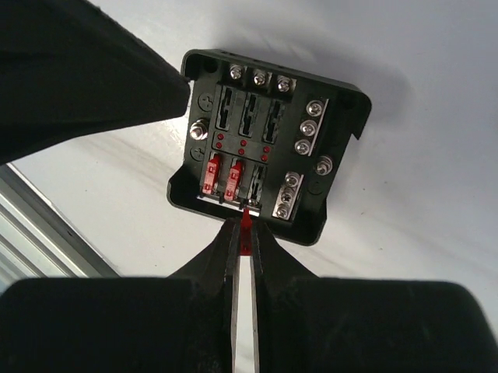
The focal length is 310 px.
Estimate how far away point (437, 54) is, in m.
0.150
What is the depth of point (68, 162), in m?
0.225
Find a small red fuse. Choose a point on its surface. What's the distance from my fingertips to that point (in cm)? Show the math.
Where the fingertips would meet: at (239, 225), depth ≈ 14.9 cm
Small red fuse: at (236, 171), depth ≈ 16.3 cm
Forward = object depth - fingertip depth = 16.3 - 14.9 = 1.4 cm
Right of the fingertips ≈ -0.2 cm
Down from the fingertips ≈ -2.7 cm
Total distance = √(forward² + right² + down²) = √(1.4² + (-0.2)² + (-2.7)²) = 3.0 cm
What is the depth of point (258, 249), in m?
0.101
